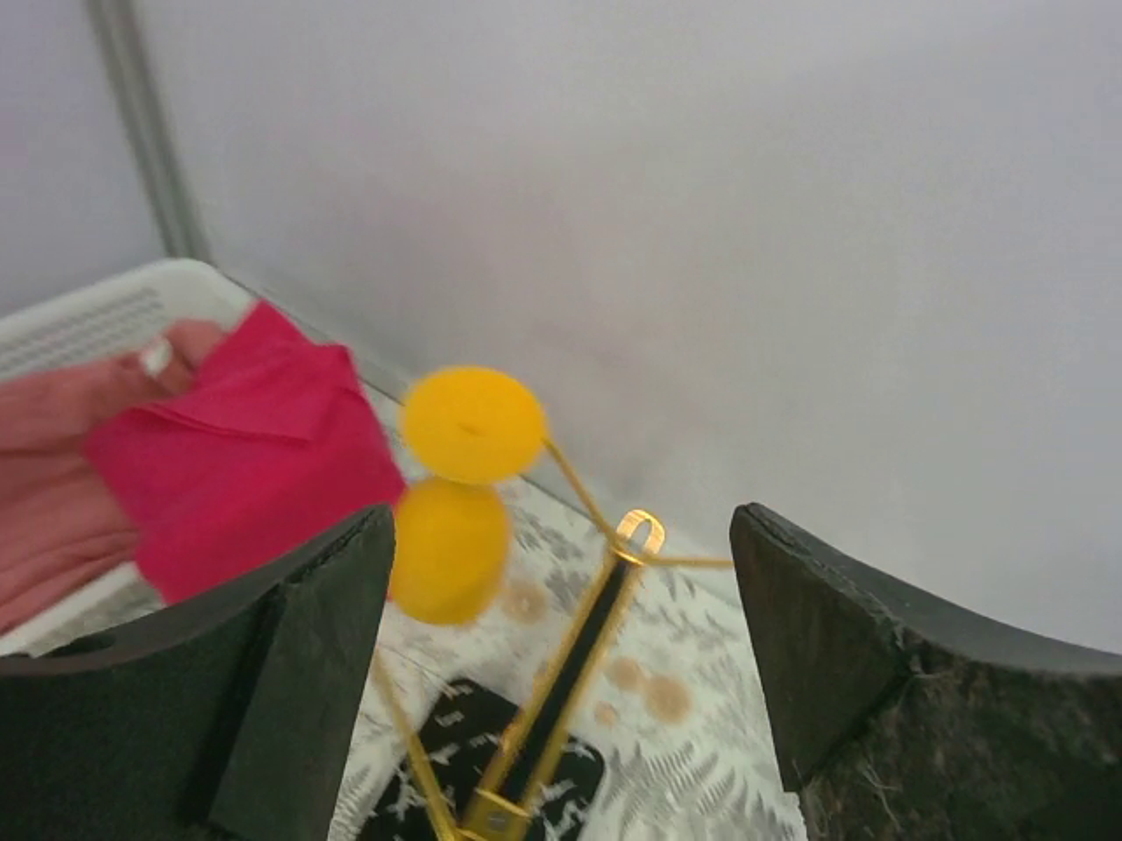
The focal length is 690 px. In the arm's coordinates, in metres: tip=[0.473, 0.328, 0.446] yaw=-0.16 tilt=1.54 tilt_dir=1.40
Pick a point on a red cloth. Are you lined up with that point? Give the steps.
Red cloth: pixel (232, 472)
Where the gripper would land if it went straight down: (458, 818)
Error right in the picture ~ -0.188 m
Error up in the picture ~ 0.202 m
Picture right, in the arm's axes = (cos(yaw), sin(yaw)) = (cos(-0.16), sin(-0.16)) = (0.987, -0.159)
Picture up, in the arm's axes = (-sin(yaw), cos(yaw)) = (0.159, 0.987)
Move = error right * picture right + error up * picture up = -0.188 * (0.987, -0.159) + 0.202 * (0.159, 0.987) = (-0.153, 0.229) m
New position = tip + move = (0.473, 0.328) + (-0.153, 0.229) = (0.320, 0.557) m
Distance to move = sqrt((-0.153)**2 + 0.229**2) = 0.275 m
Lined up (within 0.02 m)? 0.275 >= 0.02, so no
